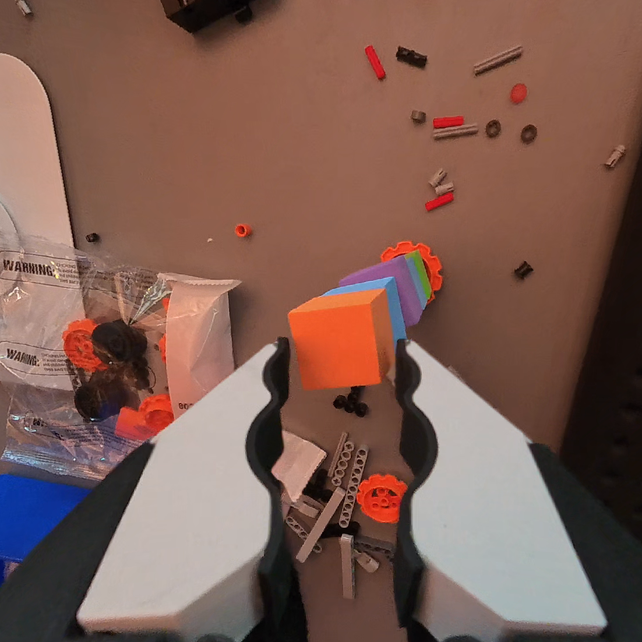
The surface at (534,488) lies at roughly 77 mm from the camera.
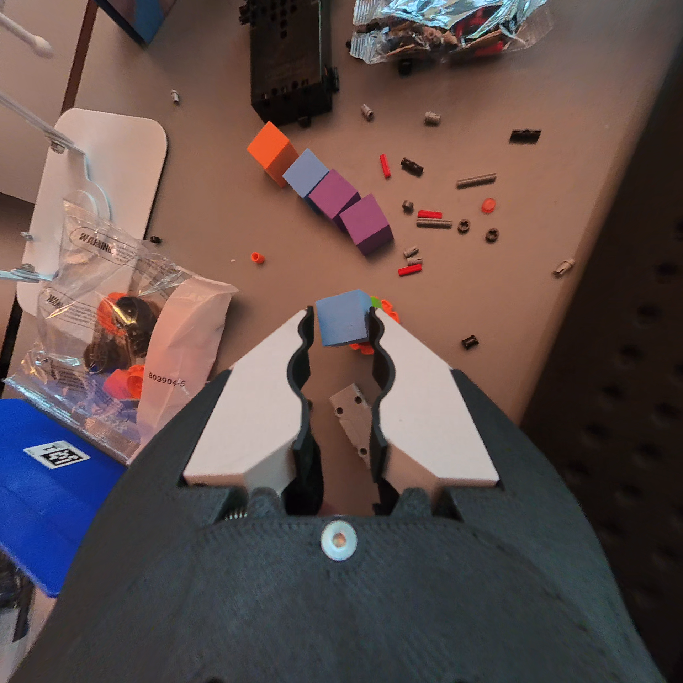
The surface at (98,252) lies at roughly 256 mm from the camera.
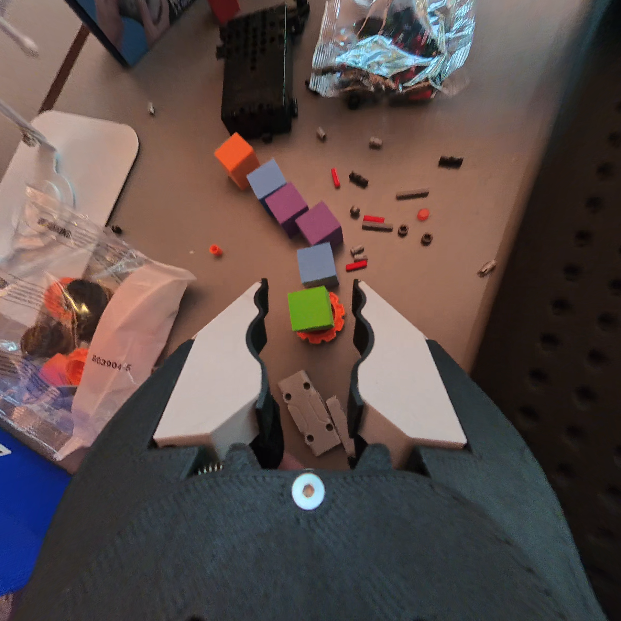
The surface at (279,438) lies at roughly 192 mm from the camera.
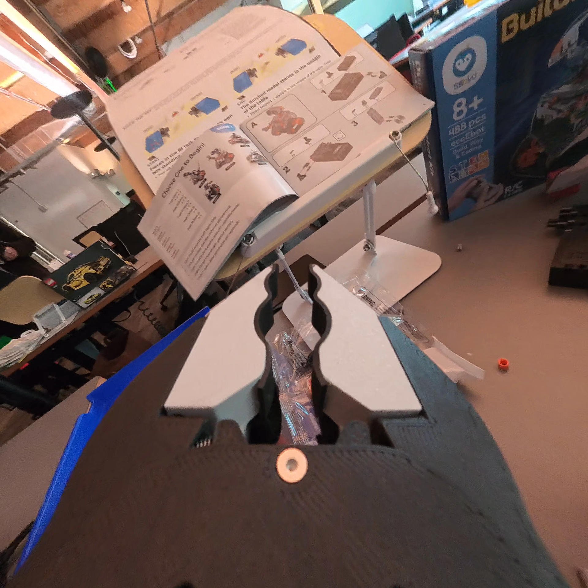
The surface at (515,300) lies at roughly 260 mm from the camera.
